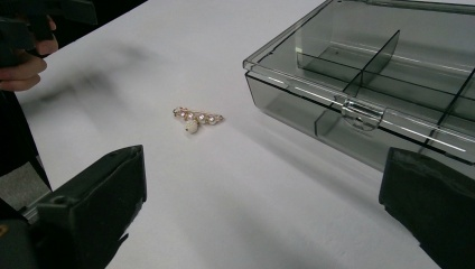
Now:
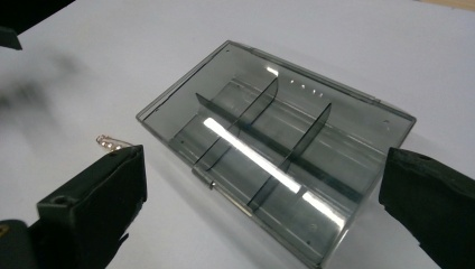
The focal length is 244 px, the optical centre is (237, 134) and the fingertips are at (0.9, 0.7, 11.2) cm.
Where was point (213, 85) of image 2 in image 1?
[313, 48]
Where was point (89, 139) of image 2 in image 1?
[161, 114]
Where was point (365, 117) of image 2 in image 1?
out of view
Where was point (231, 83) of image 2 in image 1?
[329, 50]
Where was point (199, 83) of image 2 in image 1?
[305, 39]
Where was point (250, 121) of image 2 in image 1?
[366, 81]
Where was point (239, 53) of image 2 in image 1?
[349, 7]
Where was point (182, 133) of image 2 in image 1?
[277, 102]
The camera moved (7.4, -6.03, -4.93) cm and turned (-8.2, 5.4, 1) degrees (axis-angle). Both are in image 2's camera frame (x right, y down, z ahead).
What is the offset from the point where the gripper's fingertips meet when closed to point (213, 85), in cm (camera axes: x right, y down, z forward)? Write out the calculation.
Same point in image 1: (313, 48)
Lens distortion: small
With the camera's turn undone = (313, 48) rotated by (8.2, -5.4, -1) degrees = (290, 8)
Disparity in x = 290 - 213 = 77 px
Pixels from centre = 290 - 237 = 53 px
Depth = (focal length * move right - pixels from centre * move ahead) / disparity = (244 * 7.4 - 53 * (-4.93)) / 77 = (1805.6 - (-261.29)) / 77 = 2066.89 / 77 = 26.8 cm
Right of the camera = (x - centre x) * depth / focal length = (213 - 237) * 26.8 / 244 = -2.6 cm
Down from the camera = (y - centre y) * depth / focal length = (85 - 134) * 26.8 / 244 = -5.4 cm
From the fingertips = (right, down, depth) - fingertips = (-2.6, -5.4, 26.8) - (0.9, 0.7, 11.2) = (-3.5, -6.1, 15.6) cm
Between the fingers? no
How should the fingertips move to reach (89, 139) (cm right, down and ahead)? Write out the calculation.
Same point in image 1: (161, 114)
Lens distortion: small
With the camera's turn undone = (161, 114) rotated by (8.2, -5.4, -1) degrees = (132, 78)
Disparity in y = 78 - 139 = -61 px
Pixels from centre = 78 - 134 = -56 px
Depth = (focal length * move down - pixels from centre * move ahead) / disparity = (244 * (-6.03) - (-56) * (-4.93)) / (-61) = (-1471.32 - 276.08) / (-61) = -1747.4 / (-61) = 28.6 cm
Right of the camera = (x - centre x) * depth / focal length = (89 - 237) * 28.6 / 244 = -17.3 cm
Down from the camera = (y - centre y) * depth / focal length = (139 - 134) * 28.6 / 244 = 0.6 cm
From the fingertips = (right, down, depth) - fingertips = (-17.3, 0.6, 28.6) - (0.9, 0.7, 11.2) = (-18.2, -0.1, 17.4) cm
Between the fingers? no
